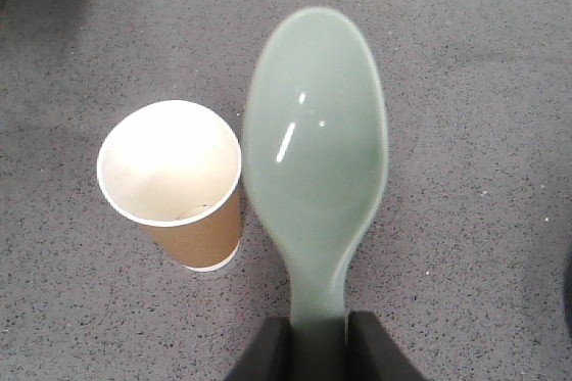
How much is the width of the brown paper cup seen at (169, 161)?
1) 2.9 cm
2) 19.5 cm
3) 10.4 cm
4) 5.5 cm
3
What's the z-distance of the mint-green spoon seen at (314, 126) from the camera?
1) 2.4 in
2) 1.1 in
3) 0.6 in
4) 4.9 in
4
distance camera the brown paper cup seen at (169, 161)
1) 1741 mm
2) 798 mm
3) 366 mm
3
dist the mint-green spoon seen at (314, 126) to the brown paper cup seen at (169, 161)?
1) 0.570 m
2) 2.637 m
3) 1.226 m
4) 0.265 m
4
